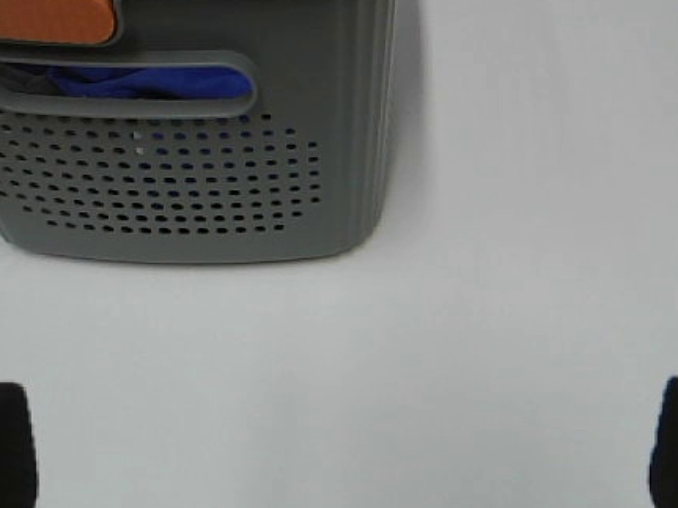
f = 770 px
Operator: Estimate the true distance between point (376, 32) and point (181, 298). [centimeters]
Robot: 19.4 cm
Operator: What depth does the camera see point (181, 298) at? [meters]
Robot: 0.443 m
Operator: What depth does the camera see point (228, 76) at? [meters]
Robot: 0.343 m
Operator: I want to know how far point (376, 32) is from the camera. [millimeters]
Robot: 335 mm
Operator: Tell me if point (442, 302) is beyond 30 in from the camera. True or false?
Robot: False
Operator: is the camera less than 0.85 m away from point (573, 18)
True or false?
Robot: True
